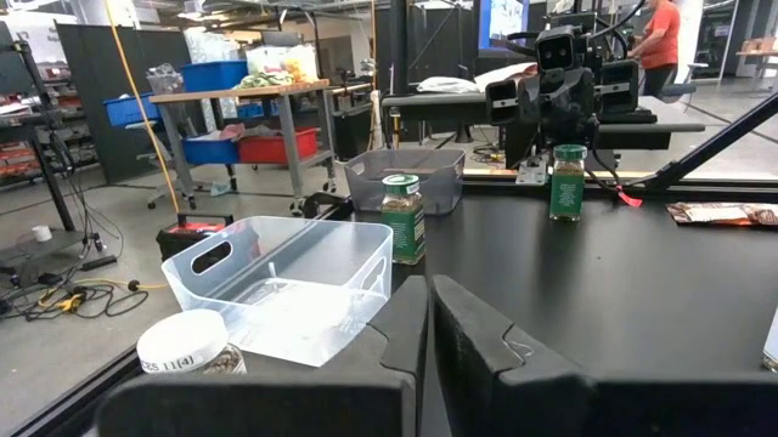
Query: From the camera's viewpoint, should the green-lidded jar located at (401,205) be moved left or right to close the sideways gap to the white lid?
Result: left
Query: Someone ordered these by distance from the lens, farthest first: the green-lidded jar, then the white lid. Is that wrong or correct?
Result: correct
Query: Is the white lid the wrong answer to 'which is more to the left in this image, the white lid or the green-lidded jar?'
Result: no
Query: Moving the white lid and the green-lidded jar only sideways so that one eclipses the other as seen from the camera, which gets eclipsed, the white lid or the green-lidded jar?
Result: the green-lidded jar
